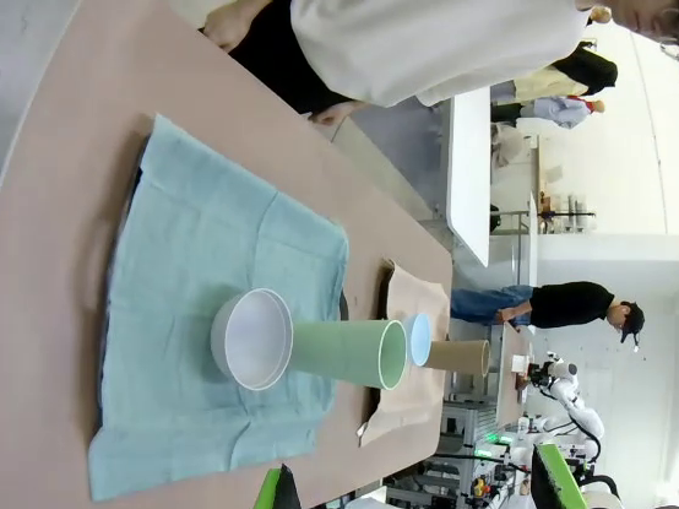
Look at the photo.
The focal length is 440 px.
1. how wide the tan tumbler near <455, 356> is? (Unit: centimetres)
7.4 centimetres
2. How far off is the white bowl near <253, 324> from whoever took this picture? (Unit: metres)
0.554 metres
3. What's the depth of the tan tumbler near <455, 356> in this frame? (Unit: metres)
1.043 metres
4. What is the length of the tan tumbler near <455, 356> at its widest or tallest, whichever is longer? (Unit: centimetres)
14.5 centimetres
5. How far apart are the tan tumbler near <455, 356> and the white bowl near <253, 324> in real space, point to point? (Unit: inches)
23.7 inches
